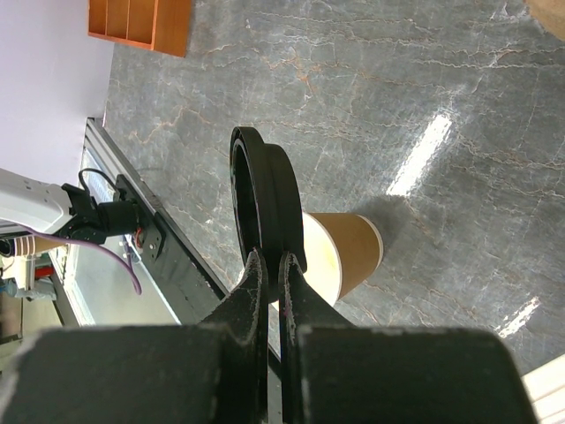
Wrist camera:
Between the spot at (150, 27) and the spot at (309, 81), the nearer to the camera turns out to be the spot at (309, 81).
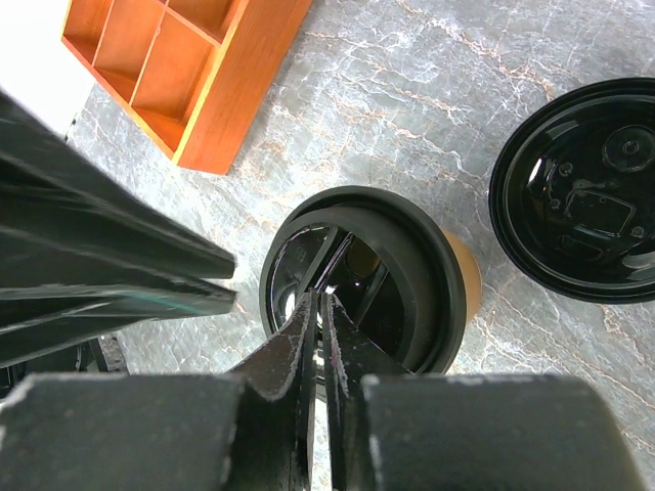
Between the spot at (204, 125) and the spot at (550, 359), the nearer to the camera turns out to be the spot at (550, 359).
